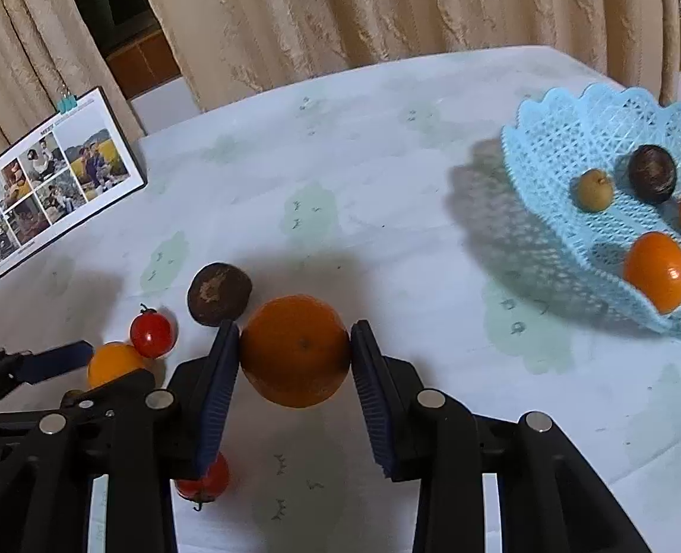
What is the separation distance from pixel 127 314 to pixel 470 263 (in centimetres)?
24.1

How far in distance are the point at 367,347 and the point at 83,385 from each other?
0.214 m

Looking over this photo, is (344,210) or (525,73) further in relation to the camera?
(525,73)

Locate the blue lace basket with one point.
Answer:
(541, 213)

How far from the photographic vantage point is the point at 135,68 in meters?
0.601

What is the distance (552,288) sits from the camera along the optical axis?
174mm

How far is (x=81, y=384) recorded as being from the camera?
0.657ft

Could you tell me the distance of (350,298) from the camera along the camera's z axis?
207mm

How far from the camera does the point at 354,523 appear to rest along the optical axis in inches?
4.94

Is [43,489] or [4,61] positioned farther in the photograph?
[4,61]

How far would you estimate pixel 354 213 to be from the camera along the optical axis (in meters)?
0.256

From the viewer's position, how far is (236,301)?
206 millimetres

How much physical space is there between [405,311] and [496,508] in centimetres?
11.2

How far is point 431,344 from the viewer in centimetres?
17.5

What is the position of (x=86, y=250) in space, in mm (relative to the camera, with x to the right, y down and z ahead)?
(-274, -23, 327)

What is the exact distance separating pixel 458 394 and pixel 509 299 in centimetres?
5.9

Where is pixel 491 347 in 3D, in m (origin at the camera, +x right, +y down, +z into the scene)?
(0.074, 0.035, 0.164)

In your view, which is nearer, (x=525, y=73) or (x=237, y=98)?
(x=525, y=73)
